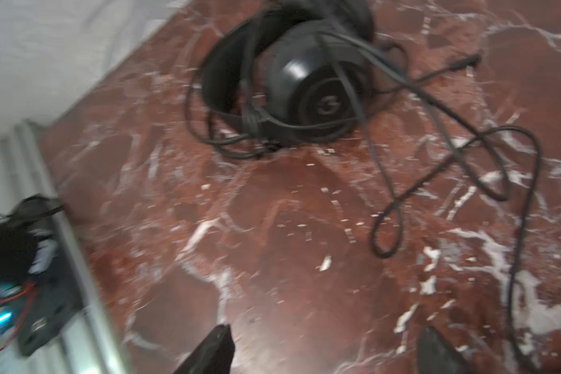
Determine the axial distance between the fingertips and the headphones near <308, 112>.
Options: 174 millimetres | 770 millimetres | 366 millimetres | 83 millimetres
174 millimetres
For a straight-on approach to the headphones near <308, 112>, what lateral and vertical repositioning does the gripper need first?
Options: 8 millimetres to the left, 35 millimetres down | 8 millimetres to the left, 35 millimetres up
8 millimetres to the left, 35 millimetres up
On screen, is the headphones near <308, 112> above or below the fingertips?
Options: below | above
above
